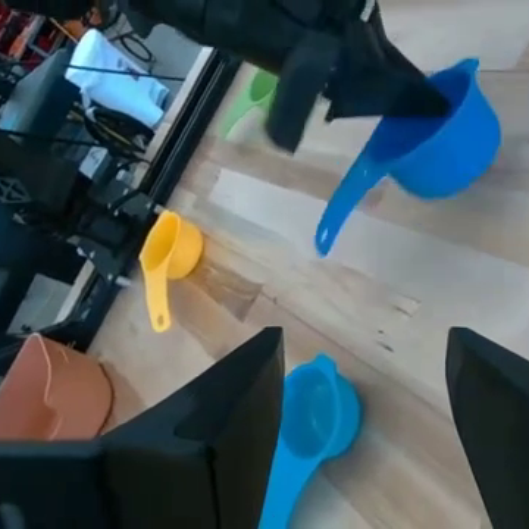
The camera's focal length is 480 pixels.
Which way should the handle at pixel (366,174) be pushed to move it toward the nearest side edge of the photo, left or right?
right
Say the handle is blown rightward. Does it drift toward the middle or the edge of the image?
the edge
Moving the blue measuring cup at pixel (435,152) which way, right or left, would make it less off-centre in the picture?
left
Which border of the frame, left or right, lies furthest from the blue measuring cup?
left
